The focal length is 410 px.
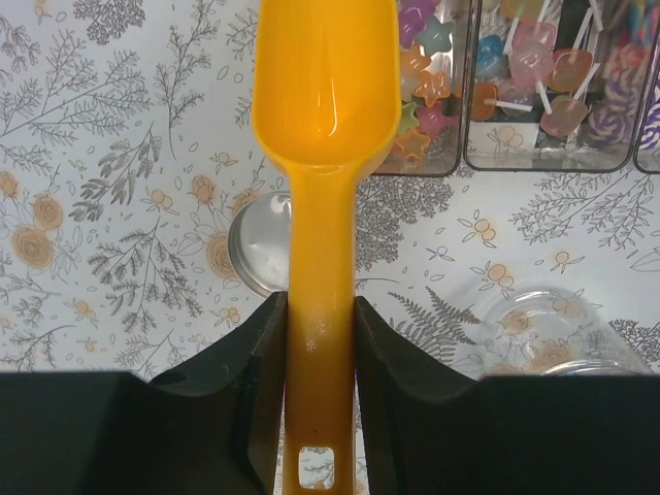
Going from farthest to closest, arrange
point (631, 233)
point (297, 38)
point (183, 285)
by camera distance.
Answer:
point (183, 285) > point (631, 233) > point (297, 38)

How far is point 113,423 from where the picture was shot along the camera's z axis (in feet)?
0.106

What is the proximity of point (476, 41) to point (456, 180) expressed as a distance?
0.083 m

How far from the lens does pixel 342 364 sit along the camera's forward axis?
0.124 meters

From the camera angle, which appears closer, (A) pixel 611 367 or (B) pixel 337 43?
(B) pixel 337 43

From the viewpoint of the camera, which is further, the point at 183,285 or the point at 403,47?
the point at 183,285

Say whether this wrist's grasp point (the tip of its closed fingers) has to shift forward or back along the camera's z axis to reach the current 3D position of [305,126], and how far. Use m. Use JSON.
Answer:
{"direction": "forward", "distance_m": 0.026}

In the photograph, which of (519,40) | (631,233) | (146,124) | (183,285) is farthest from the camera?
(183,285)

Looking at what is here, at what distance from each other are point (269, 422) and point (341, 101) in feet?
0.449

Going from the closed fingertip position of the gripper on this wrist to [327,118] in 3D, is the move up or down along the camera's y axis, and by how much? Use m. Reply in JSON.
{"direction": "up", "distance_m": 0.077}

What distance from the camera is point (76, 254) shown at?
342mm

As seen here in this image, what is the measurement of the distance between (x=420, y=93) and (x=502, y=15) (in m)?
0.059

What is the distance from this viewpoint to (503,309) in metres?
0.294

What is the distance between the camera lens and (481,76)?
24.1cm

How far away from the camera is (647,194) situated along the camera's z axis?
25.1 centimetres

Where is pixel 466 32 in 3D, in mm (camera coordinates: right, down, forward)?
(85, -129, 235)

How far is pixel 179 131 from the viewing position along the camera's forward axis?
11.37 inches

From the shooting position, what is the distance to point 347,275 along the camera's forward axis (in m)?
0.137

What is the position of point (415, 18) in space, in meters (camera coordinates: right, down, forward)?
(0.054, -0.136, 0.234)

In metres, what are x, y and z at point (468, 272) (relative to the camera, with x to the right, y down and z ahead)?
(0.105, 0.015, 0.289)

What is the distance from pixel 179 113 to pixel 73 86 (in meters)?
0.084

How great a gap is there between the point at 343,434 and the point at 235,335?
0.048m

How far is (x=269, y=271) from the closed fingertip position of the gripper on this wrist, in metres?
0.171

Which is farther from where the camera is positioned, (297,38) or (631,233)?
(631,233)

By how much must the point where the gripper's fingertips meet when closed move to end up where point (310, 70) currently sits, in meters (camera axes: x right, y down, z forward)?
(-0.003, -0.098, 0.030)

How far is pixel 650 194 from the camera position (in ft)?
0.822

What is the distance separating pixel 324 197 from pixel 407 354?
72mm
